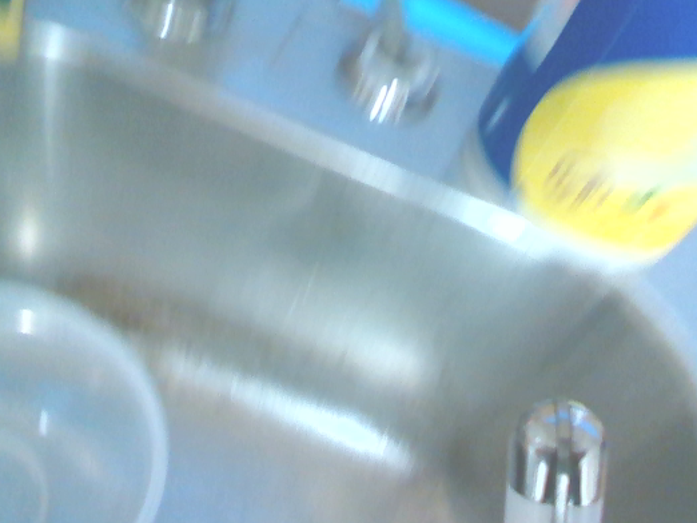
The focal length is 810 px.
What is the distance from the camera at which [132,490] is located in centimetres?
34.0

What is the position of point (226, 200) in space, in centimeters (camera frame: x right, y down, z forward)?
(-5.4, -2.7, 35.7)

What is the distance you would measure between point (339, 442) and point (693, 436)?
197mm

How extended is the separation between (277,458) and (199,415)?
0.153ft

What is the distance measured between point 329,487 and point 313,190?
0.562 feet

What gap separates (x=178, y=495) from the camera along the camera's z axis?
400 millimetres

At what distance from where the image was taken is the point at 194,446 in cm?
41.7

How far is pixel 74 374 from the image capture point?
1.203 ft

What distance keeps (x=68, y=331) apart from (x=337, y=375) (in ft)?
0.453

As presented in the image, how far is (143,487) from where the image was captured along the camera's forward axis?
0.336 m

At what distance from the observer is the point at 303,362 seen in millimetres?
429

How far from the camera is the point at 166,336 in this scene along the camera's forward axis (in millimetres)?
431

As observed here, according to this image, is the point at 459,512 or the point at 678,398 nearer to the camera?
the point at 678,398

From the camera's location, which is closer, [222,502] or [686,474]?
[686,474]

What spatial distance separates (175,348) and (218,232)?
0.089 m

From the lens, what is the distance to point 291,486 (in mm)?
420

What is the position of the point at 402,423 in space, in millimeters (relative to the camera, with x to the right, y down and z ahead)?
(29, 88, 439)

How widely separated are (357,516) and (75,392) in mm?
157

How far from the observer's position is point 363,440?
44.0 centimetres

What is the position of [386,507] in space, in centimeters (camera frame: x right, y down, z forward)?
(2.0, 13.1, 42.8)
